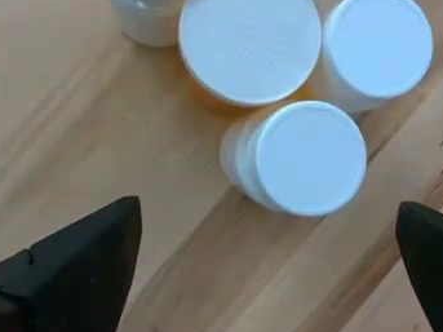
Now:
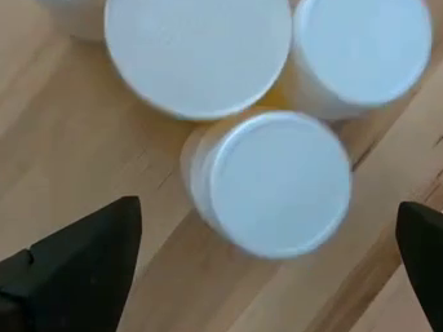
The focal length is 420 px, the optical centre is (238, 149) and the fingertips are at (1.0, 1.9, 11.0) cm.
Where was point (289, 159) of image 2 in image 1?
[319, 138]
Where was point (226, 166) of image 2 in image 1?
[269, 142]
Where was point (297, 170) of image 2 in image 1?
[324, 148]
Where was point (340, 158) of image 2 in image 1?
[359, 142]
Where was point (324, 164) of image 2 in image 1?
[346, 144]
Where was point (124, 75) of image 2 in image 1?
[191, 69]
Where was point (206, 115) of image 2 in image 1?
[253, 102]
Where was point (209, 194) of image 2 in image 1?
[255, 166]
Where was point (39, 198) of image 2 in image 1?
[102, 173]
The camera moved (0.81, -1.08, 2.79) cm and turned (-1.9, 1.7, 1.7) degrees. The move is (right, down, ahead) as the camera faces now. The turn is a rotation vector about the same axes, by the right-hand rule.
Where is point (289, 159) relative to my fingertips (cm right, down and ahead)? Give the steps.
Match in image 1: (319, 138)
Lens distortion: small
With the camera's turn undone = (319, 138) rotated by (1.9, -1.7, -1.7) degrees = (306, 122)
Disparity in y = 122 - 159 = -37 px
Pixels from centre = 122 - 149 = -27 px
Depth = (focal length · move down - pixels from centre · move ahead) / disparity = (420 · (-1.08) - (-27) · 2.79) / (-37) = (-453.6 - (-75.33)) / (-37) = -378.27 / (-37) = 10.2 cm
Right of the camera = (x - centre x) · depth / focal length = (289 - 238) · 10.2 / 420 = 1.2 cm
Down from the camera = (y - centre y) · depth / focal length = (159 - 149) · 10.2 / 420 = 0.2 cm
Offset = (right, down, depth) - fingertips = (1.2, 0.2, 10.2) - (1.0, 1.9, 11.0) = (0.2, -1.7, -0.8) cm
Between the fingers? no
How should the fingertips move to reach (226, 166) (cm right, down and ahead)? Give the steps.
Match in image 1: (269, 142)
Lens distortion: small
With the camera's turn undone = (269, 142) rotated by (1.9, -1.7, -1.7) degrees = (256, 127)
Disparity in y = 127 - 166 = -39 px
Pixels from centre = 127 - 149 = -22 px
Depth = (focal length · move down - pixels from centre · move ahead) / disparity = (420 · (-1.08) - (-22) · 2.79) / (-39) = (-453.6 - (-61.38)) / (-39) = -392.22 / (-39) = 10.1 cm
Right of the camera = (x - centre x) · depth / focal length = (226 - 238) · 10.1 / 420 = -0.3 cm
Down from the camera = (y - centre y) · depth / focal length = (166 - 149) · 10.1 / 420 = 0.4 cm
Offset = (right, down, depth) - fingertips = (-0.3, 0.4, 10.1) - (1.0, 1.9, 11.0) = (-1.3, -1.5, -0.9) cm
Between the fingers? maybe
